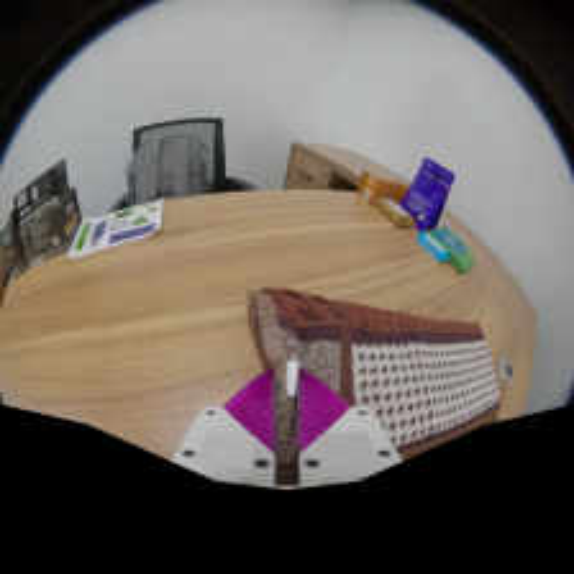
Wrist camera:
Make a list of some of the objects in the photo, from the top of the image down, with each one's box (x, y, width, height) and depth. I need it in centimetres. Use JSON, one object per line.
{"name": "black office chair", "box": [110, 118, 149, 92], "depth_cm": 59.6}
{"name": "gray backpack", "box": [126, 136, 84, 69], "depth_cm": 63.9}
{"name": "wooden drawer cabinet", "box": [284, 144, 123, 48], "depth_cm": 101.1}
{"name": "purple pouch", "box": [400, 159, 54, 72], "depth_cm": 47.1}
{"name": "orange box", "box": [356, 172, 51, 33], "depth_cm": 53.0}
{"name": "white printed paper", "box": [67, 200, 97, 59], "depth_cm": 31.4}
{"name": "green packet", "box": [430, 226, 44, 48], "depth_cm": 40.5}
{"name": "blue packet", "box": [418, 231, 30, 30], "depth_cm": 42.7}

